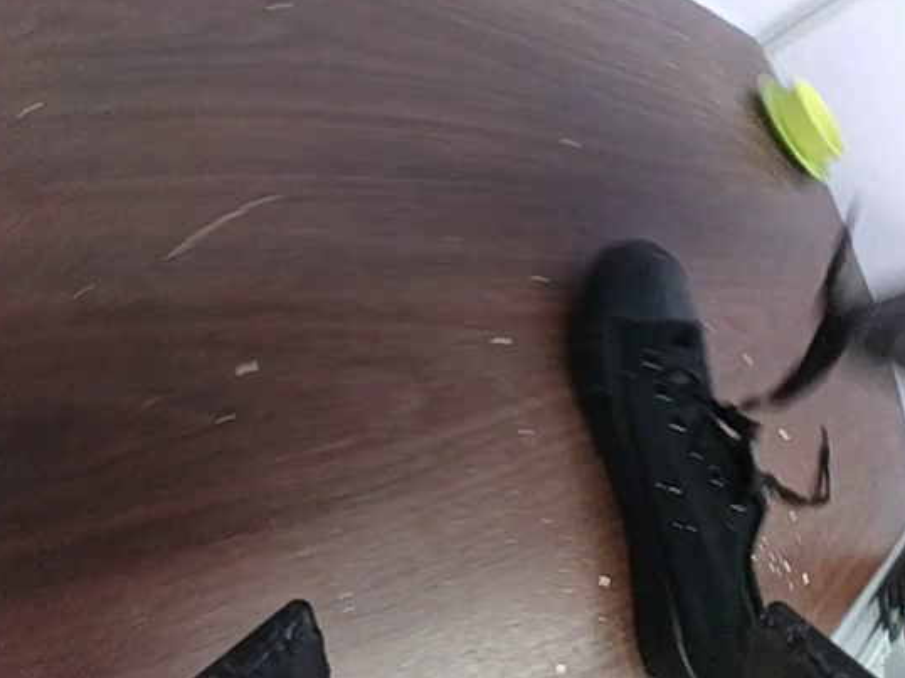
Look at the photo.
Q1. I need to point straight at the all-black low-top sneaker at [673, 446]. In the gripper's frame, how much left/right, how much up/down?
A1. Right: 65 mm, then down: 65 mm.

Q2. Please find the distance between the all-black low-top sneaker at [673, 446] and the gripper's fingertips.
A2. 182 mm.

